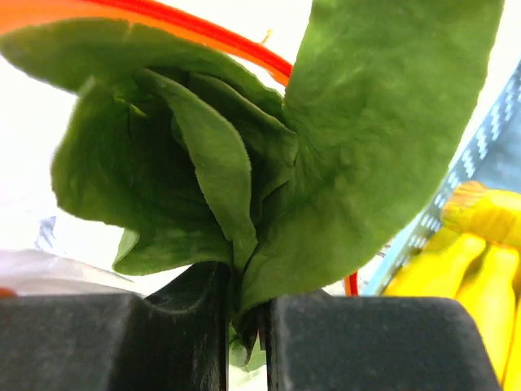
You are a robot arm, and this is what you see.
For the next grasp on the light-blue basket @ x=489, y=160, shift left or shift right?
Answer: Right.
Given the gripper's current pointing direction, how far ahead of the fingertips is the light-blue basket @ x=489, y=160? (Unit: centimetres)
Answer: Approx. 8.9 centimetres.
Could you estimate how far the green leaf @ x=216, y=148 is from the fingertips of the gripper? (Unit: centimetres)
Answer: Approx. 6.6 centimetres.
